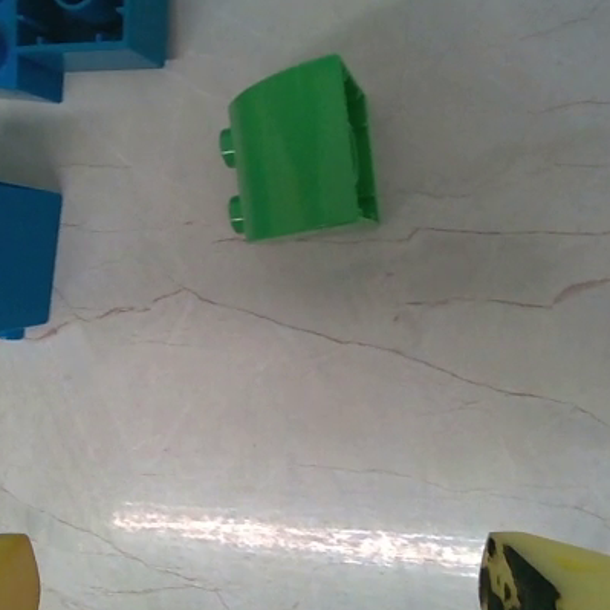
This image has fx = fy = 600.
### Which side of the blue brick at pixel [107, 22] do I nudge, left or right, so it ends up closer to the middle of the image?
left

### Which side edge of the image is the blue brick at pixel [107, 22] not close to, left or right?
right

